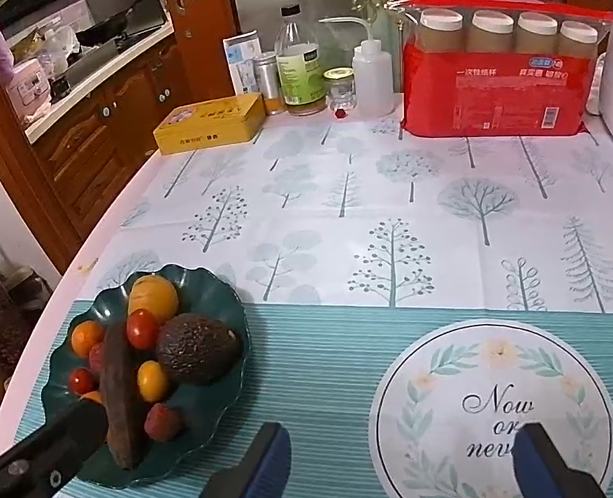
Query: From this vantage point, how far off is the spot at (171, 449)?
(1) 0.310 m (2) 0.065 m (3) 0.680 m (4) 0.142 m
Result: 1
Query: What's the depth of the spot at (219, 170) in this frame?
(1) 1.372 m (2) 0.639 m (3) 0.937 m
Result: 2
Query: Need depth of the spot at (369, 342) from the camera.
(1) 0.180 m (2) 0.256 m (3) 0.363 m
Result: 3
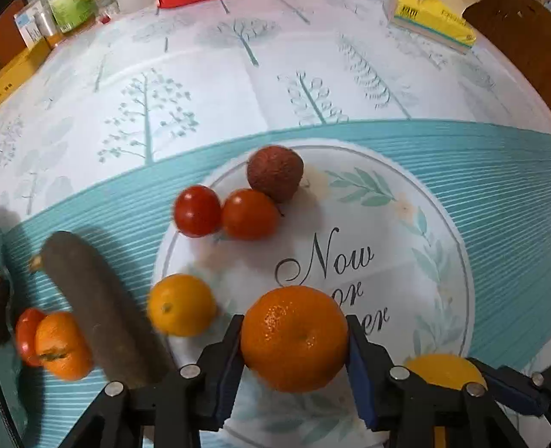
Query: From this vantage point, how far off is the spot at (349, 172)?
(1) 0.325 m (2) 0.084 m (3) 0.043 m (4) 0.165 m
Result: 4
Query: What's the depth of the spot at (263, 432) in this frame?
(1) 0.152 m (2) 0.106 m
Result: 2
Query: Need depth of the spot at (198, 237) from the camera.
(1) 0.302 m (2) 0.034 m (3) 0.145 m (4) 0.070 m
Result: 3
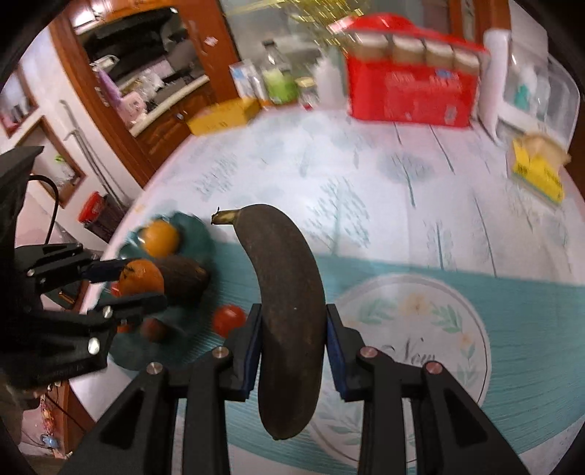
Query: From this vantage point, how far off is the spot at (286, 238)?
(1) 0.115 m (2) 0.215 m
Result: 1
Query: What's the depth of the spot at (146, 290) in this frame?
(1) 0.139 m (2) 0.089 m
Result: 1
Query: Need depth of the spot at (474, 267) from the camera.
(1) 0.099 m (2) 0.196 m
Result: 2
